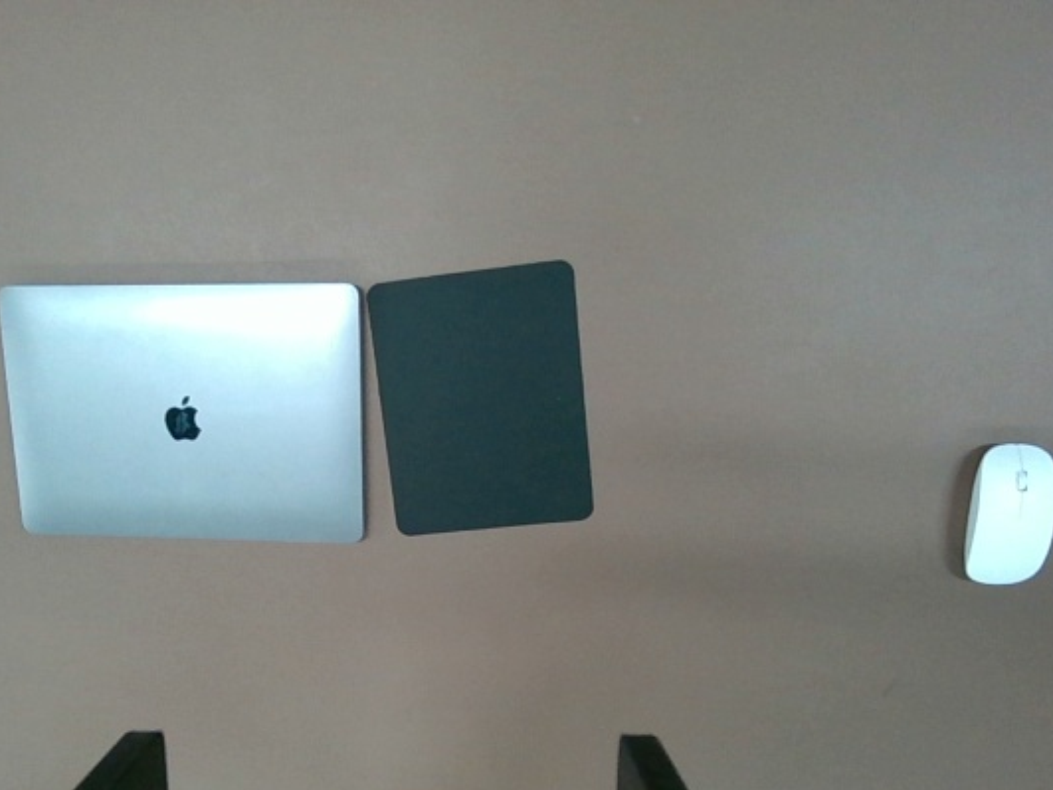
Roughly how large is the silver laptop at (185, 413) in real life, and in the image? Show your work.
Actual size ~ 30.6 cm
Opposite edges: (11, 415), (362, 412)
Apparent size = sqrt((362 - 11)**2 + (415 - 412)**2) = 351 px
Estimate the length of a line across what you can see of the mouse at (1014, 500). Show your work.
Actual size ~ 11.2 cm
Opposite edges: (1004, 583), (1021, 444)
Apparent size = sqrt((1021 - 1004)**2 + (583 - 444)**2) = 140 px
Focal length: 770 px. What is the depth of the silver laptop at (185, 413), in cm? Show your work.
Distance from the camera = focal length * actual size / apparent size = 770 * 30.6 / 351 = 67.1 cm
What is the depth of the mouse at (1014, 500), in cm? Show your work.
Distance from the camera = focal length * actual size / apparent size = 770 * 11.2 / 140 = 61.6 cm
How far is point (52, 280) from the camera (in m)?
0.63
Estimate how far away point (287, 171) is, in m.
0.60
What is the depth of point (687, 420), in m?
0.61
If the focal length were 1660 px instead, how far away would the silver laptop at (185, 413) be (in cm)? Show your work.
Distance from the camera = focal length * actual size / apparent size = 1660 * 30.6 / 351 = 144.7 cm
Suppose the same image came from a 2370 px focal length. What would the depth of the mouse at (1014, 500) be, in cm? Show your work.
Distance from the camera = focal length * actual size / apparent size = 2370 * 11.2 / 140 = 189.6 cm
